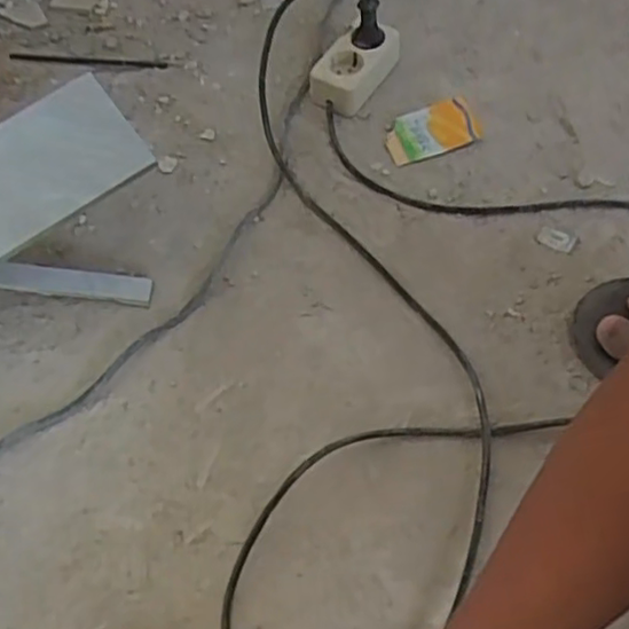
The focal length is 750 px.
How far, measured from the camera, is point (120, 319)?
697 mm

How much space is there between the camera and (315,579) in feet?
1.888

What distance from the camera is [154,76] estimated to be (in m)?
0.862

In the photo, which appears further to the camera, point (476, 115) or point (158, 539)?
point (476, 115)

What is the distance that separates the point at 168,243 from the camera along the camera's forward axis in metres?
0.735

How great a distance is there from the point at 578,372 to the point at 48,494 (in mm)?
459

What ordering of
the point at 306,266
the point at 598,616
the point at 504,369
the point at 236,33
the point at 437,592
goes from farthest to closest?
1. the point at 236,33
2. the point at 306,266
3. the point at 504,369
4. the point at 437,592
5. the point at 598,616

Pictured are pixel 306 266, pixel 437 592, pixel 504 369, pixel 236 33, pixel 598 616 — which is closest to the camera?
pixel 598 616

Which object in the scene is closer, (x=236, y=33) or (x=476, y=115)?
(x=476, y=115)

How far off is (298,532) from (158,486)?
0.123 meters

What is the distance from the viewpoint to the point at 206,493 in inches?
24.21

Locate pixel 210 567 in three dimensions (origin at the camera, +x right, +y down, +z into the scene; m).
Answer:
(-0.081, 0.197, 0.584)

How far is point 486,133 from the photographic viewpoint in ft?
2.543

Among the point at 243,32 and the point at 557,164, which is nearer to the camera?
the point at 557,164

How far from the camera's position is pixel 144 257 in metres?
0.732

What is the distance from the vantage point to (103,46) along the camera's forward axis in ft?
2.943

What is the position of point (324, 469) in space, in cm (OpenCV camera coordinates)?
(0.8, 12.5, 60.5)

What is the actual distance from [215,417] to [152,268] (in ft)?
0.554

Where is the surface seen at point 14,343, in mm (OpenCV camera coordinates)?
(-277, 26, 690)

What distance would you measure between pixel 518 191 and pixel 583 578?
49.1 centimetres

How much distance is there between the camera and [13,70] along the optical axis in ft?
2.896

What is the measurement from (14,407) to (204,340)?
0.580 ft

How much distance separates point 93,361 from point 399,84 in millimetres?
434
